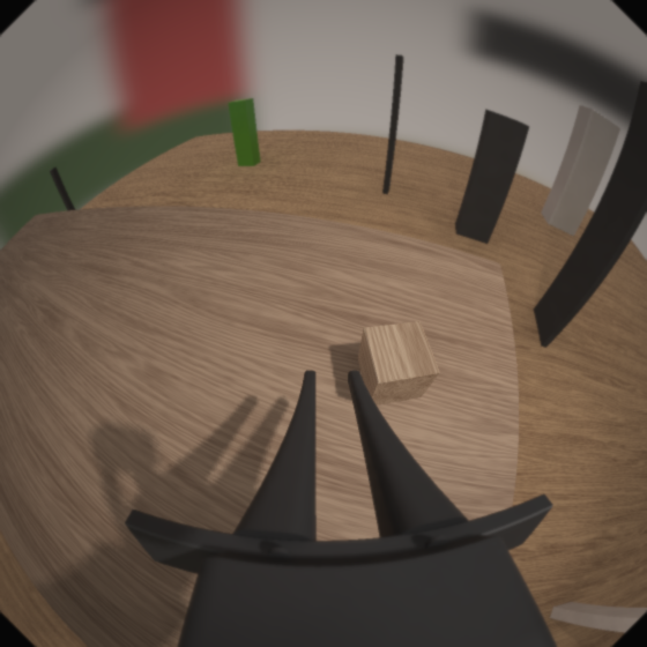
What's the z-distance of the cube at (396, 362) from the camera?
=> 20.2 centimeters
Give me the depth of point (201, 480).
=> 18.9 centimeters
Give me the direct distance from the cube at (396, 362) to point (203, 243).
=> 35.2 centimeters
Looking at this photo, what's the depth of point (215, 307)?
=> 30.7 centimeters
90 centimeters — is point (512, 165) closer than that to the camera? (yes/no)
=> No
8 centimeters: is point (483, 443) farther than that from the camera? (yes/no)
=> Yes
